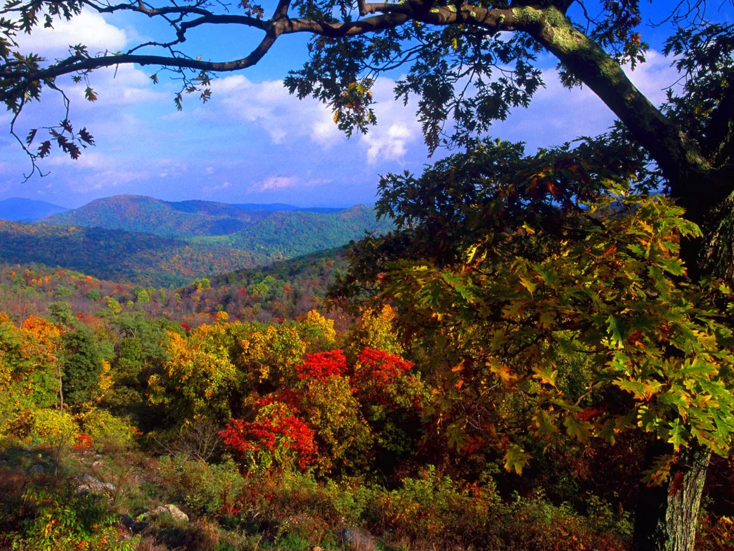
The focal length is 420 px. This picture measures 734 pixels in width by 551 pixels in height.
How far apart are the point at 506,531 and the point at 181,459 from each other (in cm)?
880

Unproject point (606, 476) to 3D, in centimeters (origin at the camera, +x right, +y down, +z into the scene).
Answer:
(538, 454, 974)

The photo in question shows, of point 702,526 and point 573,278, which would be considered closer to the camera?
point 573,278

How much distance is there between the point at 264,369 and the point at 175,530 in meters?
10.2

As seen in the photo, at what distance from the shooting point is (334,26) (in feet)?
10.1

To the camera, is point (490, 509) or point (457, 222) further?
point (490, 509)

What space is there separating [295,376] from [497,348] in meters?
13.4

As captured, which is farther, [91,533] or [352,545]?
[352,545]

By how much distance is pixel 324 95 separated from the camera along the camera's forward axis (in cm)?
415

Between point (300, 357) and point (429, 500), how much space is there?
8.71 metres

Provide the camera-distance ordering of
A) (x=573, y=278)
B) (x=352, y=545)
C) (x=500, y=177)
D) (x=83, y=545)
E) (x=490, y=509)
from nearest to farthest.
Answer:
1. (x=573, y=278)
2. (x=500, y=177)
3. (x=83, y=545)
4. (x=352, y=545)
5. (x=490, y=509)

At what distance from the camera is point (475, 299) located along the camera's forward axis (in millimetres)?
2100

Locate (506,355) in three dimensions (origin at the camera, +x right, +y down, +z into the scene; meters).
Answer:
(0.79, 0.45, 2.42)

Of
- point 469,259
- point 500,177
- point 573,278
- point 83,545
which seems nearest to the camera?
point 573,278

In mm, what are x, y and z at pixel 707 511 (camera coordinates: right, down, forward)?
(6101, 4234, 7801)

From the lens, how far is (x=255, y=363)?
17208 mm

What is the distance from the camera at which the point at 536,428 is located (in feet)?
7.72

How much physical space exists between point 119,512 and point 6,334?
17664mm

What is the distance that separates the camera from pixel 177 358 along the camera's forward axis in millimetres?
17155

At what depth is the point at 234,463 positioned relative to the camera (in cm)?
1082

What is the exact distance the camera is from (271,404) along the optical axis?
12.2 meters

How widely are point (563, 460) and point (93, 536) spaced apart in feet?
30.5

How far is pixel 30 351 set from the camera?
63.6 feet
